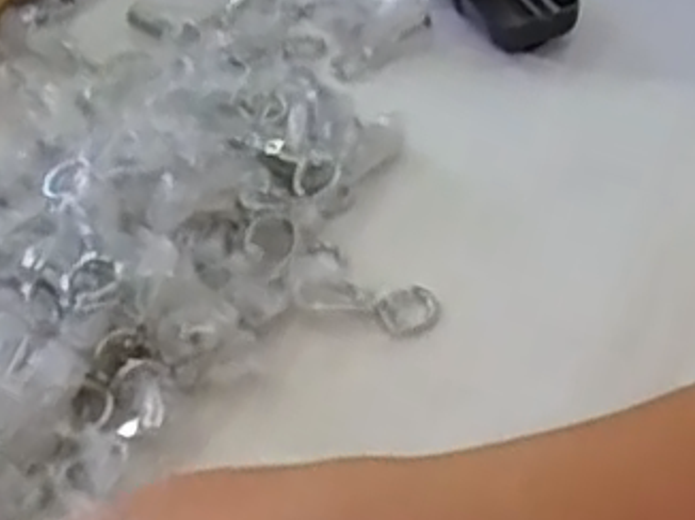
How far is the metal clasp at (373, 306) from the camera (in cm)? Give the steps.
Endpoints: (295, 300), (441, 314)
Real size ≈ 5.8 cm
Size in the image = √((441 − 295)² + (314 − 300)²) = 147 px
Focal length ≈ 1240 px
Depth = focal length × real size / size in the image = 1240 × 5.8 / 147 = 48.9 cm
